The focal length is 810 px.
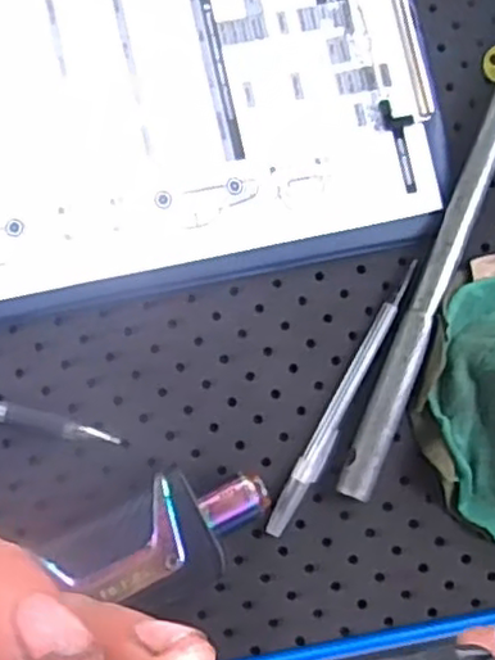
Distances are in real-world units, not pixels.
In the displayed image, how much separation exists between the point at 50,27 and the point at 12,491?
0.233 meters

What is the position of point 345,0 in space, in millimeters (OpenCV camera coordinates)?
(51, -172, 429)

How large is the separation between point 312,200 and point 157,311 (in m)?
0.097

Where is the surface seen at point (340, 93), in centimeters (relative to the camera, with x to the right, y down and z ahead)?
(4.8, -12.2, 42.3)

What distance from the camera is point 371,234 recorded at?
418 millimetres

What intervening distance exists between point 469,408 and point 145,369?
0.163m

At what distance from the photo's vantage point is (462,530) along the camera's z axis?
1.316ft

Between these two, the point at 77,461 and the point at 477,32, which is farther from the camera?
the point at 477,32

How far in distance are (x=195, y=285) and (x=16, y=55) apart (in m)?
0.146

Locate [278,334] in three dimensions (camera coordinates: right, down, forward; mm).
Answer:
(16, 2, 411)

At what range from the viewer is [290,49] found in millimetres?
424

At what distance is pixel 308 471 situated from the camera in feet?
1.295

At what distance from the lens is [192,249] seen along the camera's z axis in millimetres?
407

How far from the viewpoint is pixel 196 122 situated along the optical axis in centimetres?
41.5

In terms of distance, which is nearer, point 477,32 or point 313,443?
point 313,443

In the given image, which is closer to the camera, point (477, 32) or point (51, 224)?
point (51, 224)

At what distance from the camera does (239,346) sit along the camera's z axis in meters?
0.408

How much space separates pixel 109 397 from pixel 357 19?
234 mm

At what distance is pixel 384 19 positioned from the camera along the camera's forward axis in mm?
428

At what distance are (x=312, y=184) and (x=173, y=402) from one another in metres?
0.132

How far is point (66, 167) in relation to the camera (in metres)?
0.407
